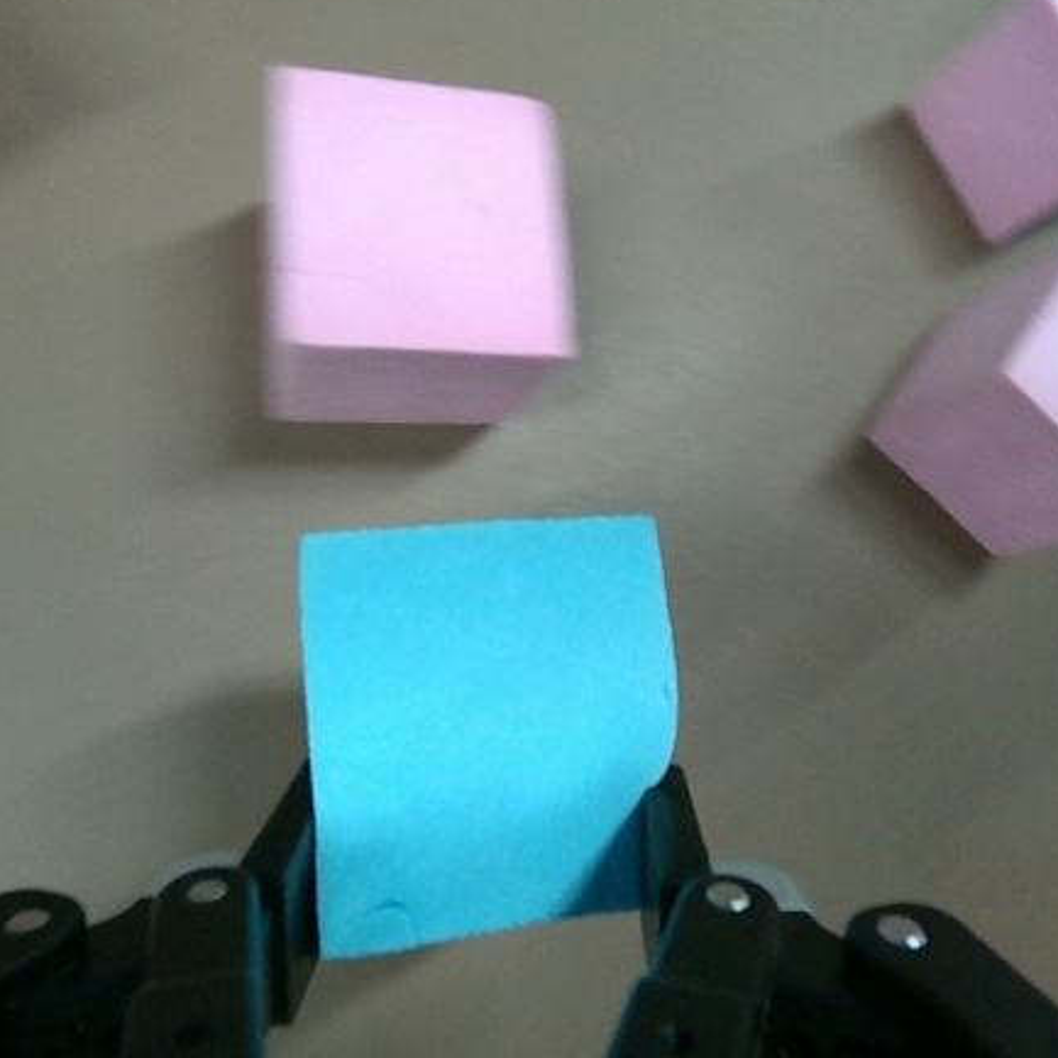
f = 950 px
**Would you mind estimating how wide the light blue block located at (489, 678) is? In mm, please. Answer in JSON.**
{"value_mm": 54}

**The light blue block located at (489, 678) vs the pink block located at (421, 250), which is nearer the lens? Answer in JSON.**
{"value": "light blue block"}

